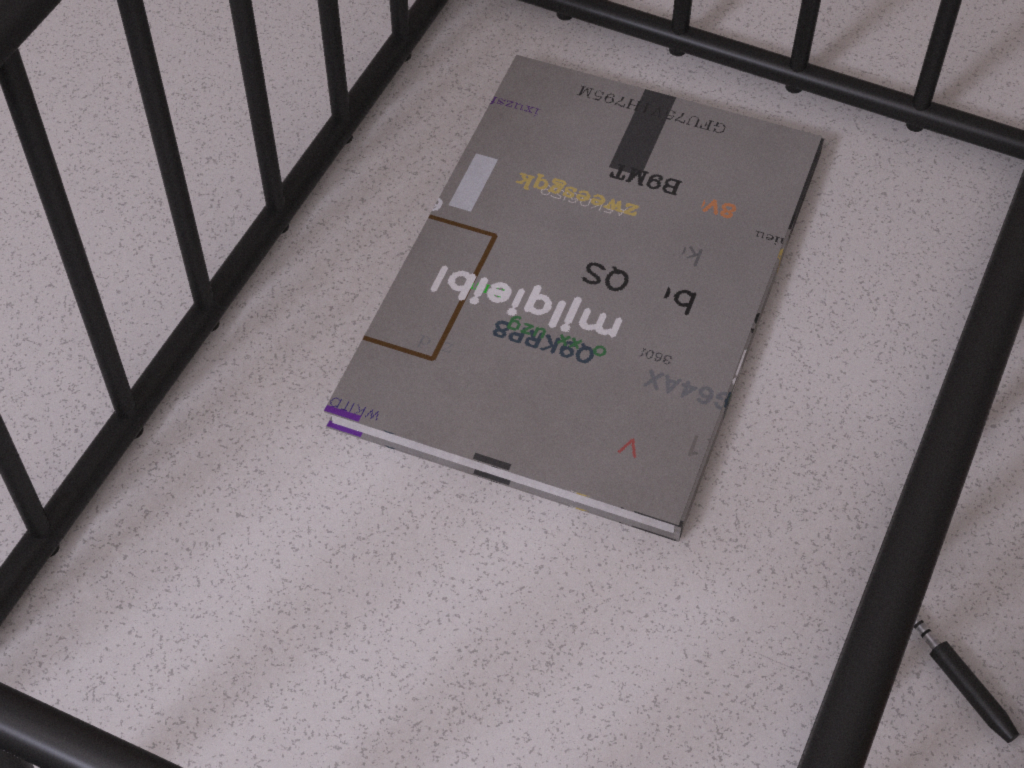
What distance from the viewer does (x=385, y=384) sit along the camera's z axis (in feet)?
1.79

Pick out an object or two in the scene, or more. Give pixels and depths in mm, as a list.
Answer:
- book (583, 295): 570 mm

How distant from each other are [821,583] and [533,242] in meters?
0.16

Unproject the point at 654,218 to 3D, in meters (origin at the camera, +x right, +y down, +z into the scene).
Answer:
(0.052, -0.060, 0.590)

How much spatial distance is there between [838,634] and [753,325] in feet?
0.38

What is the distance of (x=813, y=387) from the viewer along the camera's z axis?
560 millimetres

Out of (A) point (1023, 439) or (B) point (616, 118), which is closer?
(A) point (1023, 439)

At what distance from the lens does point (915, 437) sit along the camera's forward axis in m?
0.55

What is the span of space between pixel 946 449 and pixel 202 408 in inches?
11.76

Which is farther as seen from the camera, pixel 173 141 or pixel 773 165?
pixel 773 165

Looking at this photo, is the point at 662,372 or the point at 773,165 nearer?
the point at 662,372

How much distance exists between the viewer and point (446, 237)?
58.5 centimetres

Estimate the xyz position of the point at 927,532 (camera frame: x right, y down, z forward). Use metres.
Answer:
(0.081, 0.029, 0.316)

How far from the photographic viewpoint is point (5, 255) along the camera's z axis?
593 mm

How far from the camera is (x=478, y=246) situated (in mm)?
583

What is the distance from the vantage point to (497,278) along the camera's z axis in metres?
0.57

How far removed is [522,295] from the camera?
1.869ft

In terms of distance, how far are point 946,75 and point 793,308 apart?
0.458 ft
